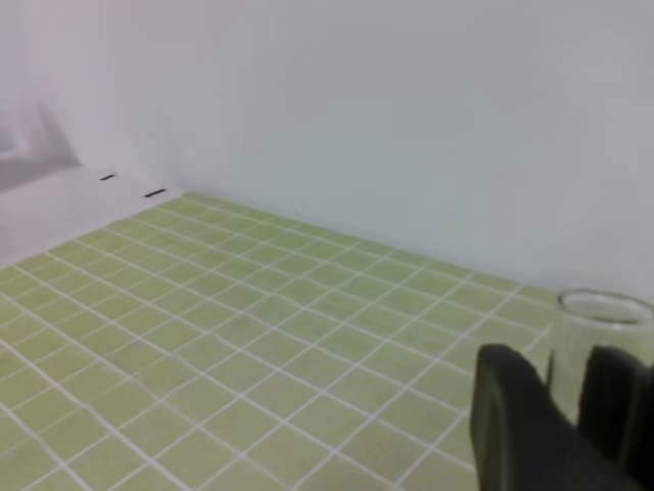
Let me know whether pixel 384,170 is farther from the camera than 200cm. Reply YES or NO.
NO
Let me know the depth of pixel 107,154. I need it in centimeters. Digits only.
107.9
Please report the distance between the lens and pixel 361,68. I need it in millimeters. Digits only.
613
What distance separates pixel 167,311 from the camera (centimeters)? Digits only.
59.9
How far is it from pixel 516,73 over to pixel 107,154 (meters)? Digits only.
0.779
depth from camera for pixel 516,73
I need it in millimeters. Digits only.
501
